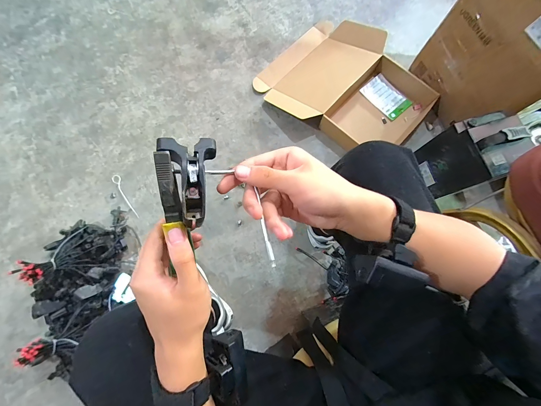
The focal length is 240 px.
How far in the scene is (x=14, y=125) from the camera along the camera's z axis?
0.945 metres

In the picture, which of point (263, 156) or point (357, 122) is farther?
point (357, 122)

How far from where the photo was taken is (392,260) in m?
0.240

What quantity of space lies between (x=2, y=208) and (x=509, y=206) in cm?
148.4

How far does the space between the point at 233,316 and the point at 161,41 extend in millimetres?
1125

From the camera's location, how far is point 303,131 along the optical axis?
3.103 ft

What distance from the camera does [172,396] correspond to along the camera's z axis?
0.229 meters

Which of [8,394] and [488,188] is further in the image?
[488,188]

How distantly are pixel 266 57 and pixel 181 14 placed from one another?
0.420 m

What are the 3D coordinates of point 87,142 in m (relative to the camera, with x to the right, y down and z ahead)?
(-0.690, -0.227, 0.921)

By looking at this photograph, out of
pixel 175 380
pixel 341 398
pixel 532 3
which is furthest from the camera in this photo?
pixel 532 3

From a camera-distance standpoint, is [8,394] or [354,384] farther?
[8,394]

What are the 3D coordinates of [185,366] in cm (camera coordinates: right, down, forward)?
(-8.1, 15.5, 23.1)

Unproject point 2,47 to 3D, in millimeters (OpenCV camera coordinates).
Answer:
(-1126, -651, 1023)

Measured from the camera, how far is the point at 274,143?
932 mm

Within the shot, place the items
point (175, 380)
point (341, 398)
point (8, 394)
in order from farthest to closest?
point (8, 394) > point (341, 398) > point (175, 380)

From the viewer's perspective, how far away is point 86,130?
93.3cm

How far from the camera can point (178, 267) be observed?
21.2 centimetres

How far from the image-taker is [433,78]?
3.032ft

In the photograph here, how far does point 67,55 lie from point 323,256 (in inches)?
51.97

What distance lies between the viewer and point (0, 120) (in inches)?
37.36

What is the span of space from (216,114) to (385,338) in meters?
0.885

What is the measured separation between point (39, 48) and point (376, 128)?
143.5 cm
